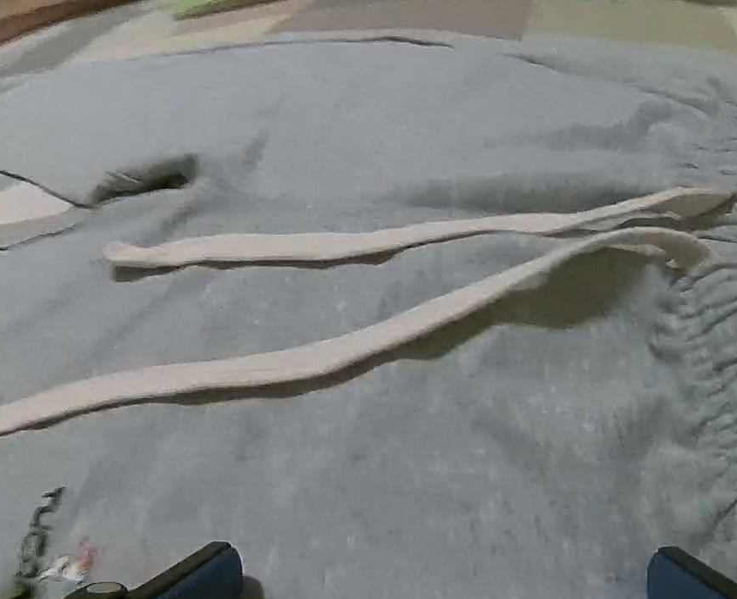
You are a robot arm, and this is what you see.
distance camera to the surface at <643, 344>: 0.177 meters
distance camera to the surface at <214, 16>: 0.702 meters
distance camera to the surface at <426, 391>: 0.184 meters
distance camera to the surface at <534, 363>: 0.183 meters
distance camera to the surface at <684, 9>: 0.480 meters
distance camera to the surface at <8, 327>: 0.267 meters
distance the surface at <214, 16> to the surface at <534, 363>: 0.679 meters
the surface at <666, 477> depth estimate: 0.139 meters
